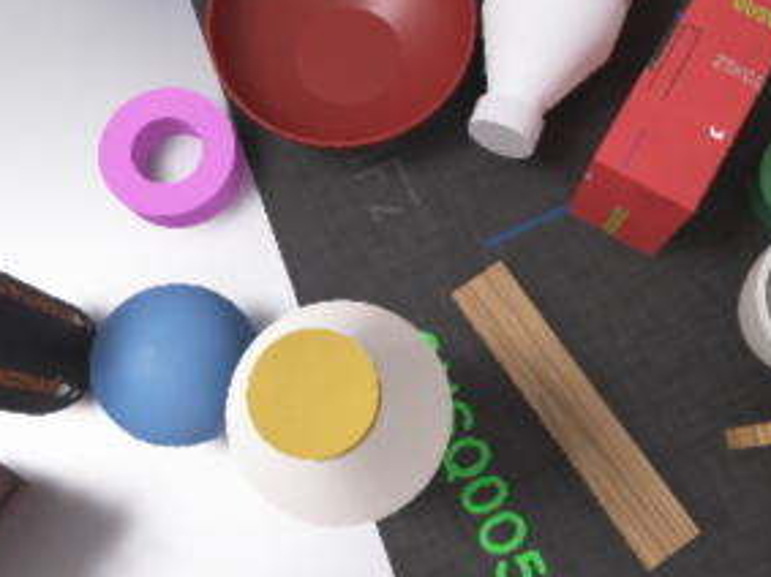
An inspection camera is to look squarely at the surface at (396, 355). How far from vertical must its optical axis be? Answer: 60 degrees
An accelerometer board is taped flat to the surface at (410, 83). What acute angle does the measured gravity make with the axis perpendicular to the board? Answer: 26 degrees
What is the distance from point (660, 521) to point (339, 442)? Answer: 21 cm
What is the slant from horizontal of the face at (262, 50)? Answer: 30 degrees
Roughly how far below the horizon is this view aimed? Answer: 76 degrees
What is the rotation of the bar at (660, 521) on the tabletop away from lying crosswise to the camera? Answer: 56 degrees
